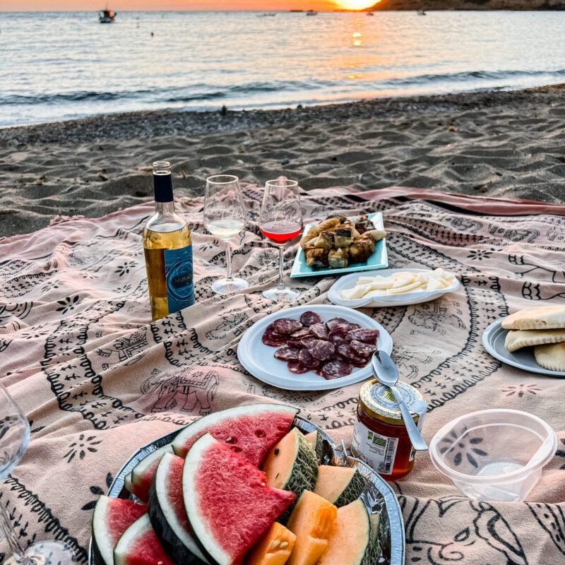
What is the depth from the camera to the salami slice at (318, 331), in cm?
95.5
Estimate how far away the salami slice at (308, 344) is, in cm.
93.8
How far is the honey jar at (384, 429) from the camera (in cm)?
67.8
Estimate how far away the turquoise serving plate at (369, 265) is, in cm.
124.0
